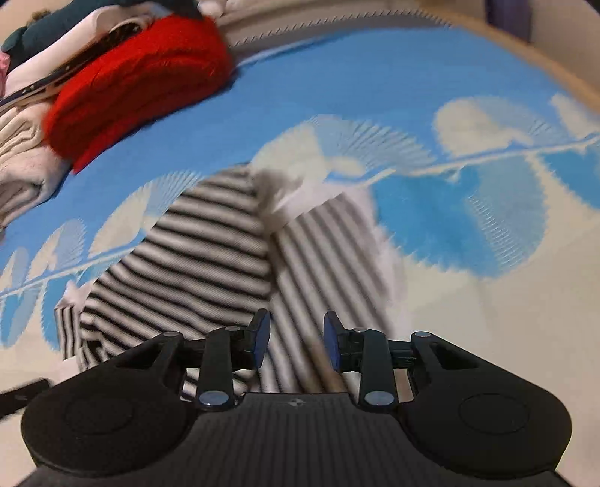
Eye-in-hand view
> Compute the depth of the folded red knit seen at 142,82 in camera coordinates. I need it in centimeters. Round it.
51
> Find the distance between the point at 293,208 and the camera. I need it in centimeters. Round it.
29
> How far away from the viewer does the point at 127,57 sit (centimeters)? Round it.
45
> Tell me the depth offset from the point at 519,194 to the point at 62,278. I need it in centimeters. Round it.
13
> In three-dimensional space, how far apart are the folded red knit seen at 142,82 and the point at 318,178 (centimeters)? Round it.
54
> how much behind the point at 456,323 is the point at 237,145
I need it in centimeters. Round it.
23
